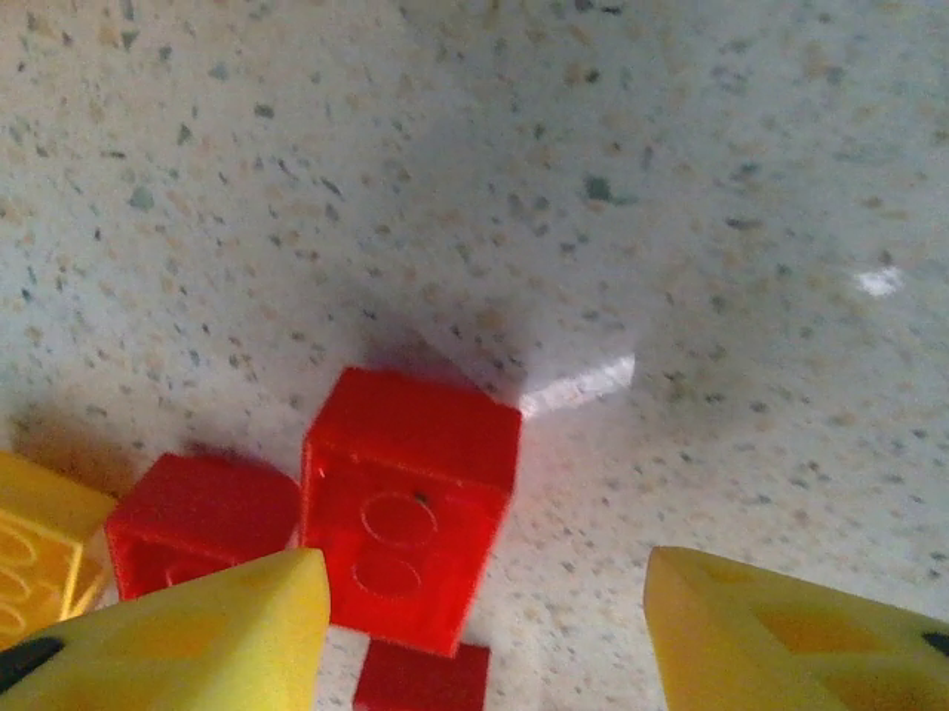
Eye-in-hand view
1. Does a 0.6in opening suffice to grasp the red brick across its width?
no
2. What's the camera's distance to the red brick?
Approximately 3.6in.
